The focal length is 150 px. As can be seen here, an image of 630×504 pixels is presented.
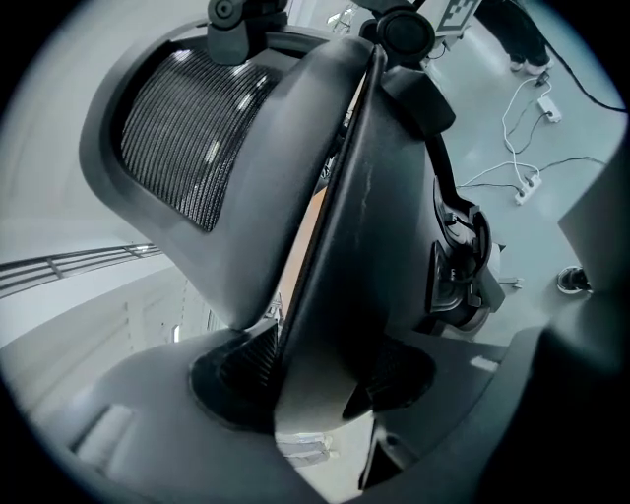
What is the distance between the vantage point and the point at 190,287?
268.0 centimetres
